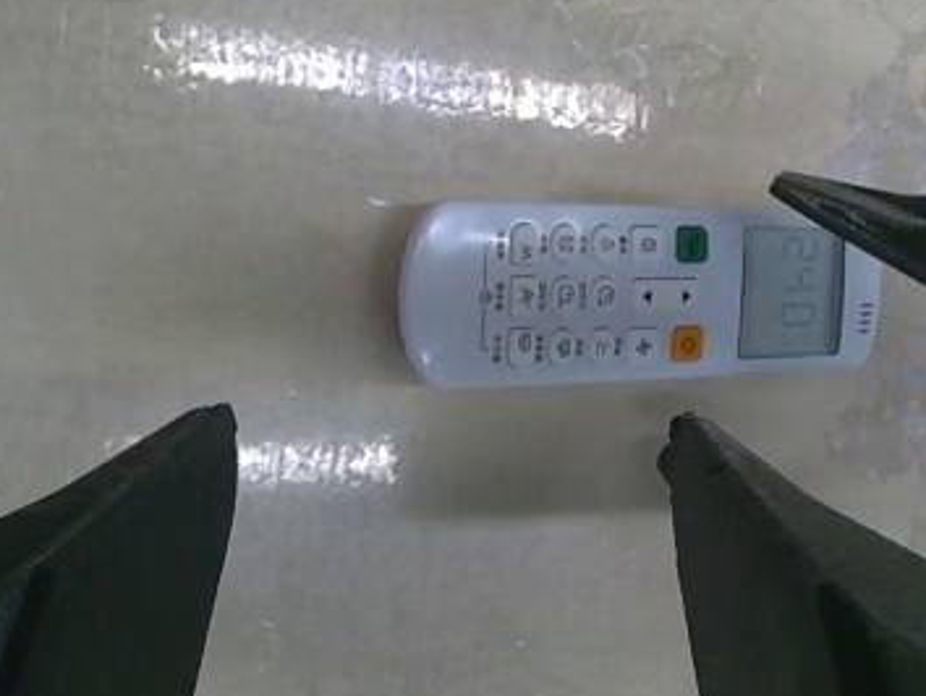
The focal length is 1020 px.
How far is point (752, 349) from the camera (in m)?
0.28
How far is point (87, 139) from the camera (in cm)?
22.7
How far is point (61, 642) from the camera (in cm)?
8.7
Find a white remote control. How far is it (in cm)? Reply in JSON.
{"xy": [550, 291], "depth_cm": 25.1}
